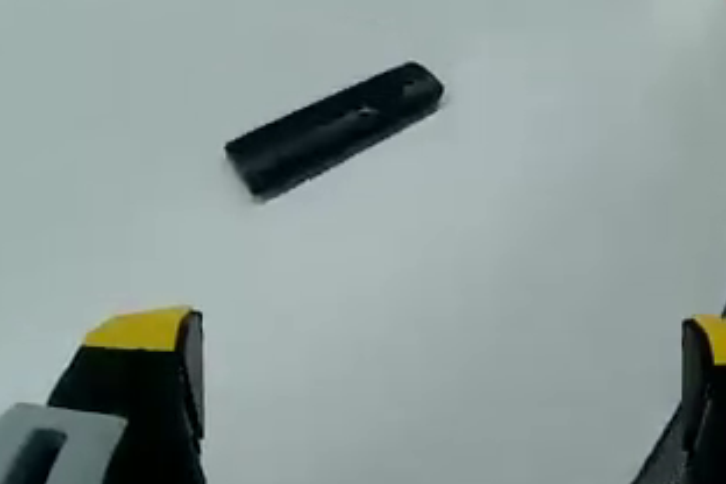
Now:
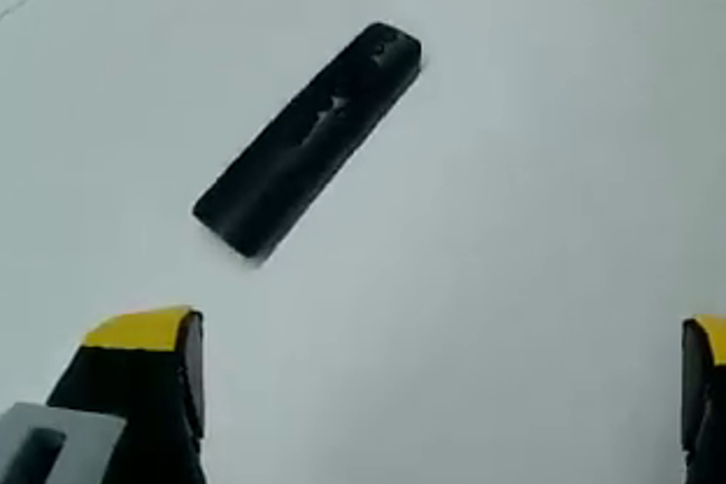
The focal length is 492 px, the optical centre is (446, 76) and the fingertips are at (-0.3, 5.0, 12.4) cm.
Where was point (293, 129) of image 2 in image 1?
[322, 115]
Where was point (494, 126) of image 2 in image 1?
[484, 166]
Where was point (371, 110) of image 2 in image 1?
[390, 123]
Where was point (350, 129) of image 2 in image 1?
[369, 131]
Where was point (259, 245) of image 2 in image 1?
[270, 187]
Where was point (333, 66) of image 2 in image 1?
[368, 83]
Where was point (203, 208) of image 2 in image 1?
[234, 146]
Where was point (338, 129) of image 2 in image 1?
[360, 130]
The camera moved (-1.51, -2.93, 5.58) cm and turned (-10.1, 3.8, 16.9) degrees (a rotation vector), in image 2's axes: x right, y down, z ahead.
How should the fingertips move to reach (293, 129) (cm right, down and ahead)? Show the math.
Same point in image 1: (322, 115)
Lens distortion: small
Corrected for the turn = (322, 115) rotated by (10.1, -3.8, -16.9) degrees = (292, 69)
Shift in y = 69 - 129 = -60 px
Pixels from centre = 69 - 76 = -7 px
Depth = (focal length * move down - pixels from centre * move ahead) / shift = (492 * (-2.93) - (-7) * 5.58) / (-60) = (-1441.56 - (-39.06)) / (-60) = -1402.5 / (-60) = 23.4 cm
Right of the camera ~ -7.6 cm
Down from the camera ~ 2.6 cm
From the fingertips = (right, down, depth) - fingertips = (-7.6, 2.6, 23.4) - (-0.3, 5.0, 12.4) = (-7.3, -2.4, 11.0) cm
Would closing now pinch that exact spot? no
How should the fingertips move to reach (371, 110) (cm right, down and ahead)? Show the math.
Same point in image 1: (390, 123)
Lens distortion: small
Corrected for the turn = (390, 123) rotated by (10.1, -3.8, -16.9) degrees = (361, 56)
Shift in y = 56 - 110 = -54 px
Pixels from centre = 56 - 76 = -20 px
Depth = (focal length * move down - pixels from centre * move ahead) / shift = (492 * (-2.93) - (-20) * 5.58) / (-54) = (-1441.56 - (-111.6)) / (-54) = -1329.96 / (-54) = 24.6 cm
Right of the camera = (x - centre x) * depth / focal length = (371 - 446) * 24.6 / 492 = -3.8 cm
Down from the camera = (y - centre y) * depth / focal length = (110 - 76) * 24.6 / 492 = 1.7 cm
From the fingertips = (right, down, depth) - fingertips = (-3.8, 1.7, 24.6) - (-0.3, 5.0, 12.4) = (-3.5, -3.3, 12.2) cm
Would closing now pinch that exact spot? no
